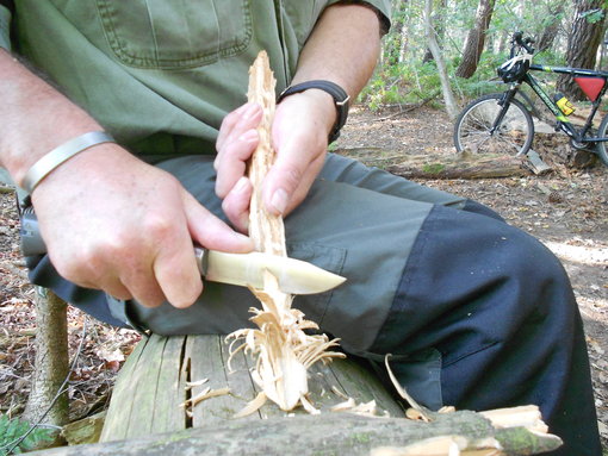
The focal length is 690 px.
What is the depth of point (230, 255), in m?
0.487
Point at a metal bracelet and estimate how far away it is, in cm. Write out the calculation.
Position in the image: (62, 157)
Endpoints: (22, 183), (103, 131)
Size in the image = √((103 − 22)² + (183 − 131)²) = 96 px
Real size ≈ 6.6 cm
Depth = focal length × real size ÷ size in the image = 690 × 6.6 ÷ 96 = 47.4 cm
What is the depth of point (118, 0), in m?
0.571
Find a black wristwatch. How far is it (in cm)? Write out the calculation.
Position in the image: (330, 91)
Endpoints: (298, 83), (346, 117)
Size in the image = √((346 − 298)² + (117 − 83)²) = 59 px
Real size ≈ 5.4 cm
Depth = focal length × real size ÷ size in the image = 690 × 5.4 ÷ 59 = 63.2 cm
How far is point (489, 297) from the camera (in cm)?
50.8
